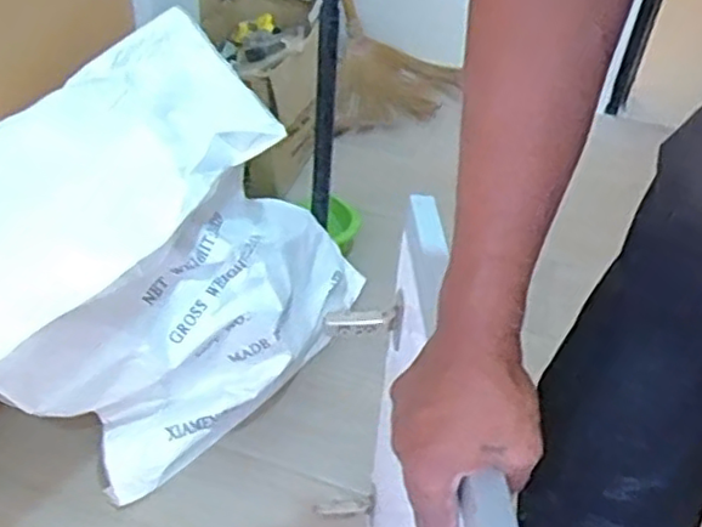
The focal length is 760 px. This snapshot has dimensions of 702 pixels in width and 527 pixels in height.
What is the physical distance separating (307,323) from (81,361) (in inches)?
13.59

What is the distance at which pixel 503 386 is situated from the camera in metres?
0.431

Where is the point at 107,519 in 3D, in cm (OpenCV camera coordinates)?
(-31.4, 32.9, 95.9)

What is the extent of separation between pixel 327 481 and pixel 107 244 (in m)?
0.445

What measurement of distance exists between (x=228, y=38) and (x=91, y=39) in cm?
60.2

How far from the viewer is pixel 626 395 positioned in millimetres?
521

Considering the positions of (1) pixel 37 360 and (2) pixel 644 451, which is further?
(1) pixel 37 360

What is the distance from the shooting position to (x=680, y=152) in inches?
19.78

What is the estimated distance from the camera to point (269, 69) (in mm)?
1335

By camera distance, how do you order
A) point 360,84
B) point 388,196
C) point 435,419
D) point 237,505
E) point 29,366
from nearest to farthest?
1. point 435,419
2. point 29,366
3. point 237,505
4. point 388,196
5. point 360,84

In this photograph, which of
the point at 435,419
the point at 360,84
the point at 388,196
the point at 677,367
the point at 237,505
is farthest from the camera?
the point at 360,84

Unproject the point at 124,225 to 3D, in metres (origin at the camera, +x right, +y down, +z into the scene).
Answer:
(-0.243, -0.041, 0.806)

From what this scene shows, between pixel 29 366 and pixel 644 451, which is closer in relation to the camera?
pixel 644 451

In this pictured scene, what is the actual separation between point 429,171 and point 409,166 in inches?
1.67

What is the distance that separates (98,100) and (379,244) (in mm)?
773

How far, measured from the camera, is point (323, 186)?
47.14 inches

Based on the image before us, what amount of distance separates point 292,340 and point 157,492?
271 millimetres

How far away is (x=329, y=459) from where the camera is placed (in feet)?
3.388

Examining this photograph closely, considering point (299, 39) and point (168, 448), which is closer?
point (168, 448)

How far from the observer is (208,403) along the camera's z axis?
1009 mm

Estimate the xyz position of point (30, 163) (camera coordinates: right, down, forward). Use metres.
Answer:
(-0.336, -0.105, 0.783)

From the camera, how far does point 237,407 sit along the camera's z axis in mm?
1034

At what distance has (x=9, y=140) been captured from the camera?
781 mm
